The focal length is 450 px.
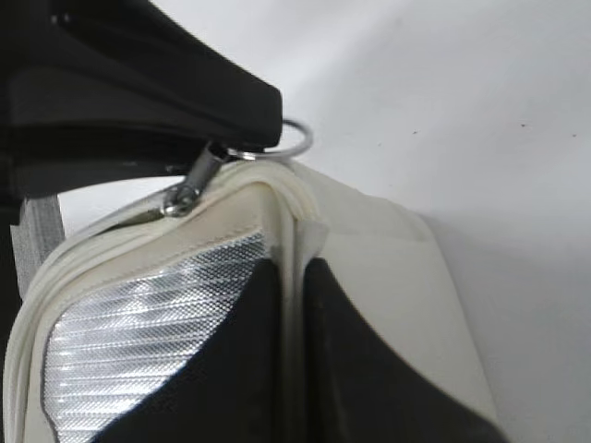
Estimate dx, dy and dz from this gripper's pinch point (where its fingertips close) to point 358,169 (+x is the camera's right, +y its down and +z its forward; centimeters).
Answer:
(3.1, -4.3, 9.8)

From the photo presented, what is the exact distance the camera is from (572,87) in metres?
0.173

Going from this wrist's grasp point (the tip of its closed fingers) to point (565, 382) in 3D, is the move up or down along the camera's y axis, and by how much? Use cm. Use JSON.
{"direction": "down", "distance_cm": 3.8}

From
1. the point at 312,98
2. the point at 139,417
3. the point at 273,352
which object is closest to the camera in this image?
the point at 139,417

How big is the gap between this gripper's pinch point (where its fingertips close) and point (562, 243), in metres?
0.111

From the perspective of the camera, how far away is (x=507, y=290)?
177 millimetres

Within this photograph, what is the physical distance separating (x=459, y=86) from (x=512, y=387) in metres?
0.123

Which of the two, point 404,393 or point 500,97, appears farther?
point 500,97

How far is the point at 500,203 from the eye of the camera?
0.182 m

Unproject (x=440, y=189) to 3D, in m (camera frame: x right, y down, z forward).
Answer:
(0.061, -0.006, 0.195)

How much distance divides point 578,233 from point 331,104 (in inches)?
4.93

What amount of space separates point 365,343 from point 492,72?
6.01 inches

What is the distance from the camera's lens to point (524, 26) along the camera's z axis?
185 millimetres

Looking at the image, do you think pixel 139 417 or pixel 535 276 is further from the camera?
pixel 535 276

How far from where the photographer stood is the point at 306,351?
89 millimetres

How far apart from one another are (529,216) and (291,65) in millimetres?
146

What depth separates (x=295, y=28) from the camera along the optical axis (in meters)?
0.257

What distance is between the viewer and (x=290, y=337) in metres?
0.097

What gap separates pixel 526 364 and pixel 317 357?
12.9 centimetres

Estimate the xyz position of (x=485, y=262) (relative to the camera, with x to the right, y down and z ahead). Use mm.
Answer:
(75, 23, 182)

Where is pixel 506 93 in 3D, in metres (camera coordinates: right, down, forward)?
(0.085, -0.045, 0.186)

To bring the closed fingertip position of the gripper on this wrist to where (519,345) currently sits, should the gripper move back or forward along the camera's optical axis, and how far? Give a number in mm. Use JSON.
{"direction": "forward", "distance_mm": 51}

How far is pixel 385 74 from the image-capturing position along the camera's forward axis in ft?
0.717

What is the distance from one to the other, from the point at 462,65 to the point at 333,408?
17.6cm

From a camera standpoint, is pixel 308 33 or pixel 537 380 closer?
pixel 537 380

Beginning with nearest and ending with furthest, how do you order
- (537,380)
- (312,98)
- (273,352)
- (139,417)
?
1. (139,417)
2. (273,352)
3. (537,380)
4. (312,98)

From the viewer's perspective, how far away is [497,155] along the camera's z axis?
18.5 centimetres
